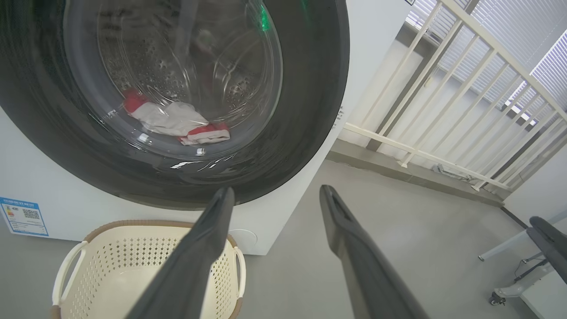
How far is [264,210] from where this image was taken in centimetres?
48.0

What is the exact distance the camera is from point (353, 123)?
4.461ft

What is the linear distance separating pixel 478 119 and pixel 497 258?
2.939 ft

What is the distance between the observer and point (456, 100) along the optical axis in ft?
4.241

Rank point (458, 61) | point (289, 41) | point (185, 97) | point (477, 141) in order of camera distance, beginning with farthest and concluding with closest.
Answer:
point (477, 141) → point (458, 61) → point (185, 97) → point (289, 41)

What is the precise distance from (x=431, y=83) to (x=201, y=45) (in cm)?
139.4

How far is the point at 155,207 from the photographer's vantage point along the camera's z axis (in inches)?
14.88

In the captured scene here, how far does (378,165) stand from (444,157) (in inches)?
25.58

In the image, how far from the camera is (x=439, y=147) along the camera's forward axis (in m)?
1.535

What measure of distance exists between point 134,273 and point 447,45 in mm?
1616

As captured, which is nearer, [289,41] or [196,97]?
[289,41]

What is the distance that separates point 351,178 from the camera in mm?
1188

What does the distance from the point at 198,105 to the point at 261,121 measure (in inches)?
5.27

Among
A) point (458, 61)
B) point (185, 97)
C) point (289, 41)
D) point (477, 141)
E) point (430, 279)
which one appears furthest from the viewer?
point (477, 141)

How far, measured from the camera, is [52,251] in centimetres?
41.2

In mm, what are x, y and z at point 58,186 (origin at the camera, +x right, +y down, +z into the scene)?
(-387, 57, 350)

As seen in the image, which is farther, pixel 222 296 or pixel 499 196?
pixel 499 196

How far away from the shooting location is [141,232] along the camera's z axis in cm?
42.2

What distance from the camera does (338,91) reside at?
0.996 ft

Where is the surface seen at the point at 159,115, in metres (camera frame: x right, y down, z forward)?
(-0.226, -0.069, 0.388)

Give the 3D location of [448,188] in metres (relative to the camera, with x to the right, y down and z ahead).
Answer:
(1.116, 0.232, 1.411)

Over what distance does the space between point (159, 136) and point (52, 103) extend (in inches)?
5.76
